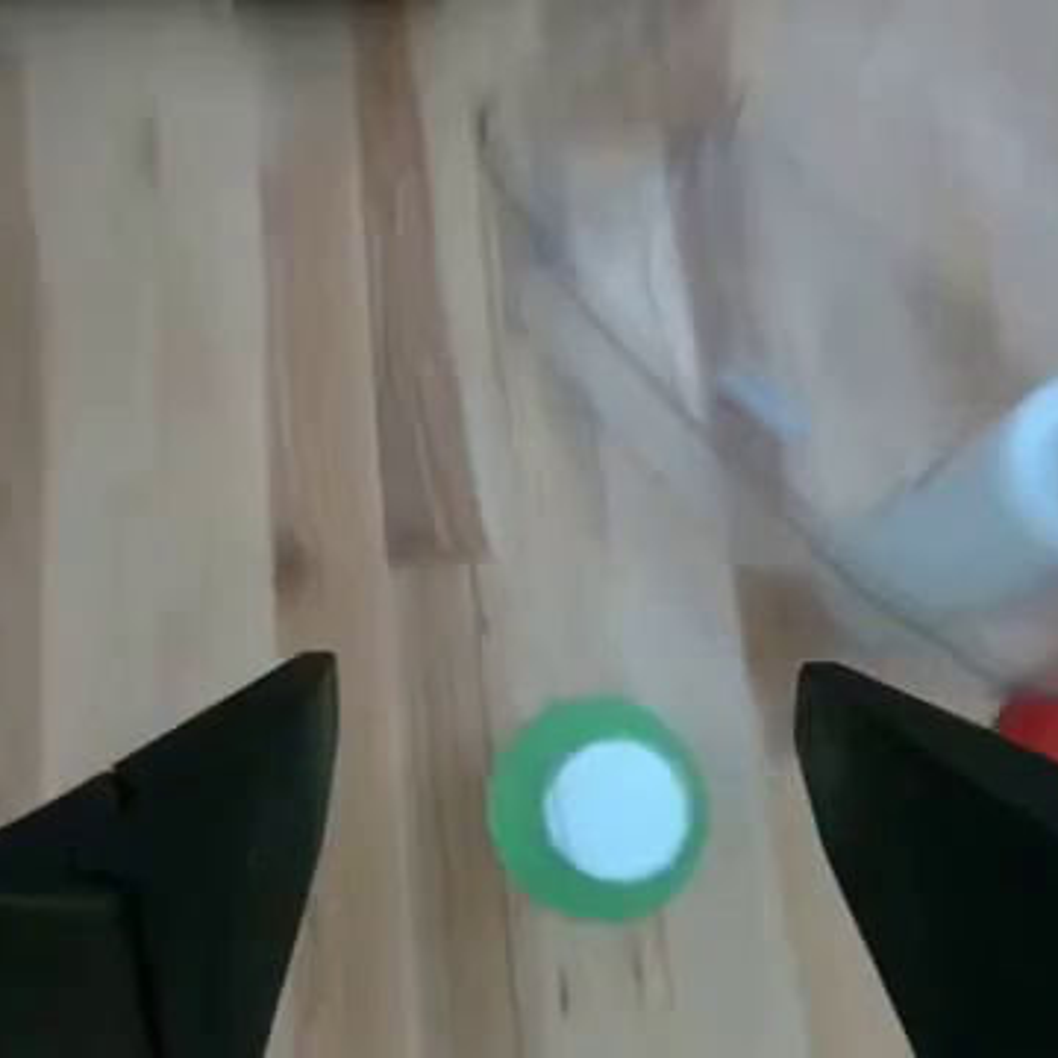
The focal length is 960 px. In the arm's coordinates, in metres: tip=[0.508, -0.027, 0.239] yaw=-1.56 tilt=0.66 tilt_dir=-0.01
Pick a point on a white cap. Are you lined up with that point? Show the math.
White cap: pixel (615, 806)
Where the gripper would land if lowered straight down: (500, 787)
Gap right in the picture ≈ 0.017 m
Gap up in the picture ≈ -0.010 m
Picture right, in the arm's axes = (cos(yaw), sin(yaw)) = (cos(-1.56), sin(-1.56)) = (0.011, -1.000)
Picture up, in the arm's axes = (-sin(yaw), cos(yaw)) = (1.000, 0.011)
Move = gap right * picture right + gap up * picture up = 0.017 * (0.011, -1.000) + (-0.010) * (1.000, 0.011) = (-0.010, -0.017) m
New position = tip + move = (0.508, -0.027) + (-0.010, -0.017) = (0.498, -0.044) m
Length of the move = sqrt((-0.010)^2 + (-0.017)^2) = 0.01972 m
Lined up (within 0.02 m)? 0.01972 < 0.02, so yes
